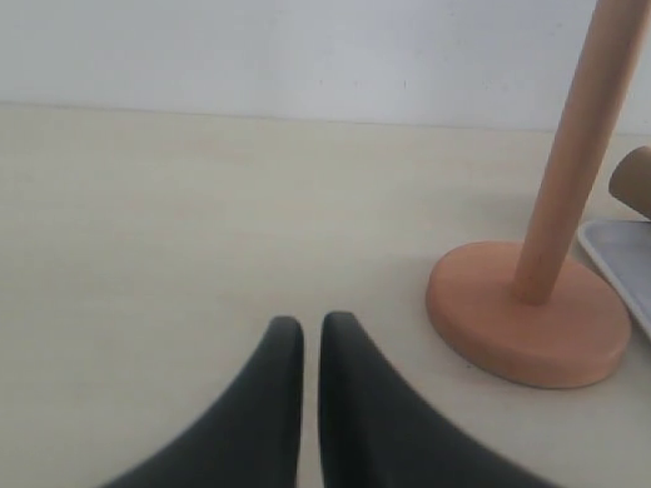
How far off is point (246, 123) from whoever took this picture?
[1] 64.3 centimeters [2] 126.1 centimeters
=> [1]
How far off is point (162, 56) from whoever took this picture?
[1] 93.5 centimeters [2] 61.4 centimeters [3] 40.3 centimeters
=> [2]
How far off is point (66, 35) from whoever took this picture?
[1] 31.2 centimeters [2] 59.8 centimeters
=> [2]
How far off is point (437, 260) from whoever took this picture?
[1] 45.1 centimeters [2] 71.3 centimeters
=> [1]
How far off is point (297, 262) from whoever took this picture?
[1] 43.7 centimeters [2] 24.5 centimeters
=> [1]
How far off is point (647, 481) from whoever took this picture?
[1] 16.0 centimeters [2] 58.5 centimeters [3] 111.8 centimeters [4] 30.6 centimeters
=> [4]
